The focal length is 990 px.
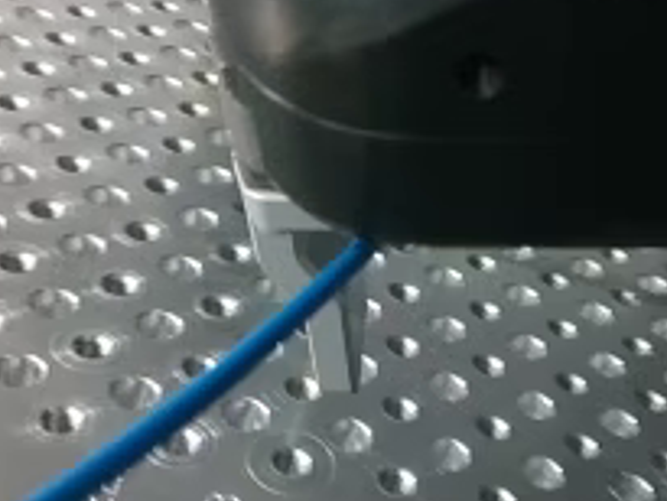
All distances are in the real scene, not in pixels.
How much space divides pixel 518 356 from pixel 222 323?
67 millimetres

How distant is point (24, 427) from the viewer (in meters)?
0.17

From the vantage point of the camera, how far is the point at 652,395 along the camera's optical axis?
8.69 inches

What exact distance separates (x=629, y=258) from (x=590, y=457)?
0.09 meters

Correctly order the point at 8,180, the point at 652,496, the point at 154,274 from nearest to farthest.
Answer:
the point at 652,496
the point at 154,274
the point at 8,180

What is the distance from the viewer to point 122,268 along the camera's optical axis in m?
0.21

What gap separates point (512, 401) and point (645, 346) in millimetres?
50

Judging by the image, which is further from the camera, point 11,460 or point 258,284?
point 258,284

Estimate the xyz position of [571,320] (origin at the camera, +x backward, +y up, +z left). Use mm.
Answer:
(-237, -17, -58)

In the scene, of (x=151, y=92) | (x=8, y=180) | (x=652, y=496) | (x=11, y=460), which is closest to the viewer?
(x=11, y=460)

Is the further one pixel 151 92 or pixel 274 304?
pixel 151 92

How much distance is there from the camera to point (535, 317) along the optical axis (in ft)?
0.77

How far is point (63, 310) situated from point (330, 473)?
0.06 m

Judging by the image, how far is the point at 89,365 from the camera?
18.9 centimetres

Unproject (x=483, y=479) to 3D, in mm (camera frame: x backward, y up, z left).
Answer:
(-187, -44, -29)

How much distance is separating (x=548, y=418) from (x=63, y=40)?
175 millimetres

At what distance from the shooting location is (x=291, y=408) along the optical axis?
19.1cm

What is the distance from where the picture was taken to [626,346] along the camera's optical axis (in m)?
0.24

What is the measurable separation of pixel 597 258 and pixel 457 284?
0.05 meters

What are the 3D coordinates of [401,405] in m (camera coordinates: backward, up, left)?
(-0.200, -0.031, -0.014)

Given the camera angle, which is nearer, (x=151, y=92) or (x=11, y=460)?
(x=11, y=460)

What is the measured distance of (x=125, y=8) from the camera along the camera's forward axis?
0.32 metres

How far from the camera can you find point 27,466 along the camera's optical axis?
0.551 ft
